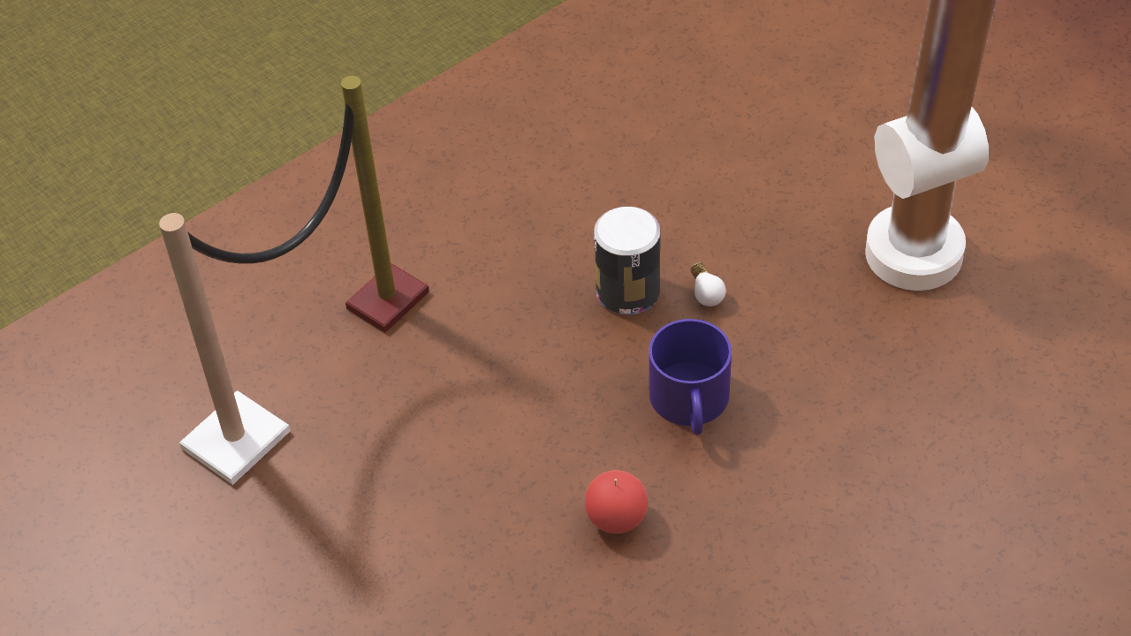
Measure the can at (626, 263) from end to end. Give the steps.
Physical size ≈ 12.4 cm
Opposite edges: (626, 207), (626, 314)
Size in the image = 314 - 207 = 107 px
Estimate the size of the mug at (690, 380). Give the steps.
Physical size ≈ 11.7 cm
Opposite edges: (690, 319), (690, 425)
Size in the image = 425 - 319 = 106 px
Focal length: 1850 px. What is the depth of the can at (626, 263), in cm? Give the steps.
Distance from the camera = focal length * physical size / size in the image = 1850 * 12.4 / 107 = 214.4 cm
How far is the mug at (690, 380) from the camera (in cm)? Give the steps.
Distance from the camera = focal length * physical size / size in the image = 1850 * 11.7 / 106 = 204.2 cm
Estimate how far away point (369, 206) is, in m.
2.010
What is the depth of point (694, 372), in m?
2.061
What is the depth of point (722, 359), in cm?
203.2
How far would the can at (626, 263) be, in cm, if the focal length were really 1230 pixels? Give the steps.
Distance from the camera = focal length * physical size / size in the image = 1230 * 12.4 / 107 = 142.5 cm
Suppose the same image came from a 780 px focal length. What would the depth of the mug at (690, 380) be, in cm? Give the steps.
Distance from the camera = focal length * physical size / size in the image = 780 * 11.7 / 106 = 86.1 cm
